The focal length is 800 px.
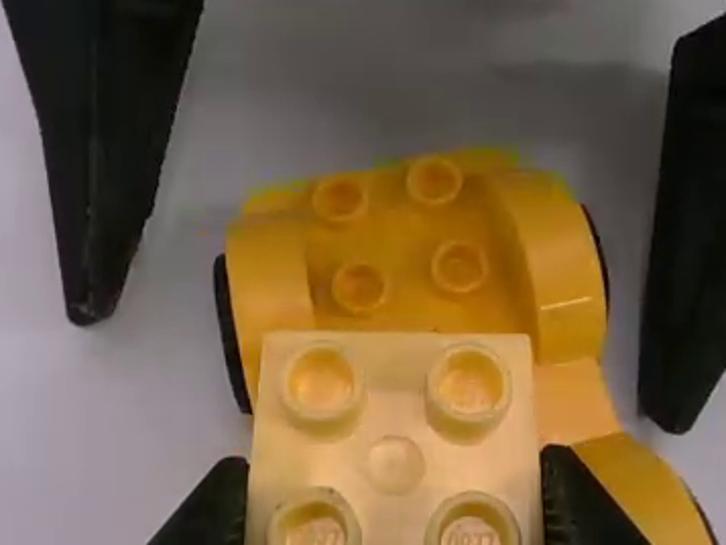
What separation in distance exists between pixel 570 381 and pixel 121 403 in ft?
0.253

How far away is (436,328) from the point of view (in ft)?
0.420

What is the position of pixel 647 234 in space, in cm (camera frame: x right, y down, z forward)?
(5.7, -0.8, 15.6)

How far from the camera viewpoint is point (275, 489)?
9.0 centimetres

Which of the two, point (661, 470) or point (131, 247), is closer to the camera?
point (661, 470)

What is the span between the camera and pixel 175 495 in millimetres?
137

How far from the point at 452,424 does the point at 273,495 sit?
21mm

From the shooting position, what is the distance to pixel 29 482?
138mm

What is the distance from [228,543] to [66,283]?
6.8 centimetres

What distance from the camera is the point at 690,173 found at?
14.1 cm

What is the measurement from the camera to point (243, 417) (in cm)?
14.2

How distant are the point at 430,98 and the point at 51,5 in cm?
8.3

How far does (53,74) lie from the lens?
11.4 cm

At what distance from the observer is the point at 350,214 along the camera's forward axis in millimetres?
132

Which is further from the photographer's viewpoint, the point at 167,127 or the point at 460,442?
the point at 167,127

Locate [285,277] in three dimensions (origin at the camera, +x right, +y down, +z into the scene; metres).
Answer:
(-0.012, 0.001, 0.124)

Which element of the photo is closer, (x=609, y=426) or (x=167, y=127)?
(x=609, y=426)

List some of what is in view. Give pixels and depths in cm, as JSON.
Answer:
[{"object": "paler yellow block", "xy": [393, 470], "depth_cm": 9.0}]
